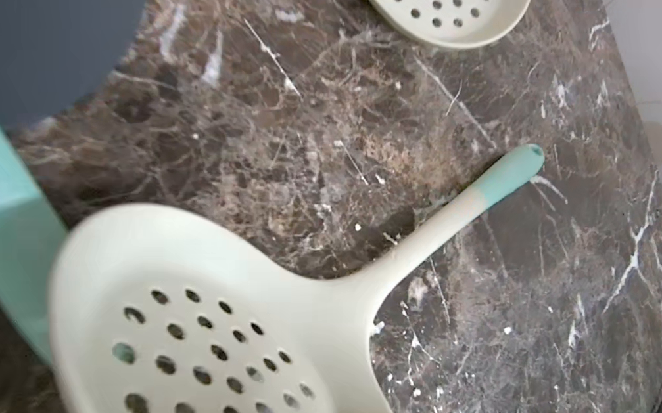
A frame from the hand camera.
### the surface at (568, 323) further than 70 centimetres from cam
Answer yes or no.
no

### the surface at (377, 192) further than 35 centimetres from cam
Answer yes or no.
no

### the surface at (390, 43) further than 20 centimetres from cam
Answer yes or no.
yes

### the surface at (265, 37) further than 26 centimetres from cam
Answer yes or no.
no

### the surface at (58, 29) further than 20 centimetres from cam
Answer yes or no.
no

